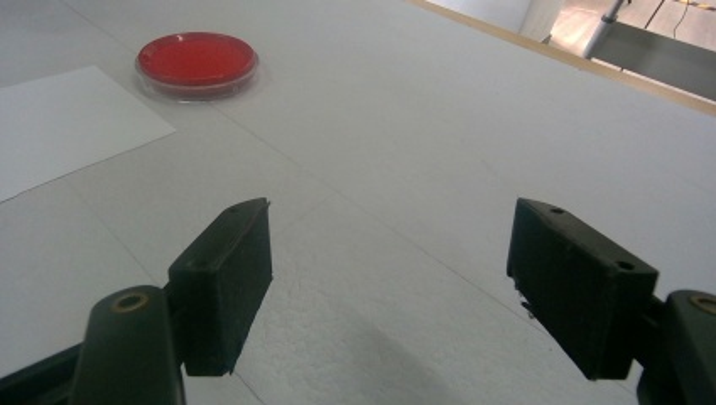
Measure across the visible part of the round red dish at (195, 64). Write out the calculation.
True span ≈ 7.4 cm
Opposite edges: (137, 64), (255, 64)
Apparent span = 255 − 137 = 118 px
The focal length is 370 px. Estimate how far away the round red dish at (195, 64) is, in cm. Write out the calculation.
Distance = focal length × true span / apparent span = 370 × 7.4 / 118 = 23.2 cm
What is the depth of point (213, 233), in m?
0.08
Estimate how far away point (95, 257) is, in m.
0.15
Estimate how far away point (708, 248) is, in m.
0.20
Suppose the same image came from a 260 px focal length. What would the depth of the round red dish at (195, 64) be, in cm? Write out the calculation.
Distance = focal length × true span / apparent span = 260 × 7.4 / 118 = 16.3 cm
